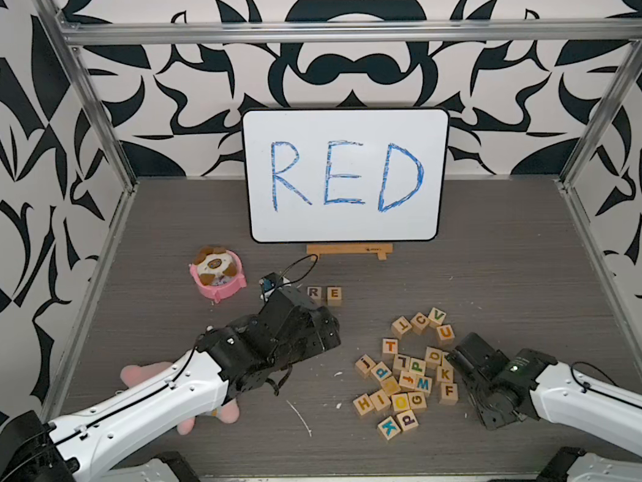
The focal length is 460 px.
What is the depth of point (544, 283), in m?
1.053
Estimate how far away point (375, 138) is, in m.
0.946
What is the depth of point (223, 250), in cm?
100.1
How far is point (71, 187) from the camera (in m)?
1.013
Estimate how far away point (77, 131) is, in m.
1.038
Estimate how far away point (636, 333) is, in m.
1.010
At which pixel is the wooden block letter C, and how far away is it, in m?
(420, 322), 0.938 m
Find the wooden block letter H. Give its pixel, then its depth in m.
(363, 403), 0.840 m
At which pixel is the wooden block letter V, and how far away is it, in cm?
(436, 317), 94.8 cm
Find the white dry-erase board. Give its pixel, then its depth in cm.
(312, 174), 97.1 cm
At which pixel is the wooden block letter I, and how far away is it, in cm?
(380, 400), 84.2 cm
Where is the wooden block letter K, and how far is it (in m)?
(389, 427), 0.811 m
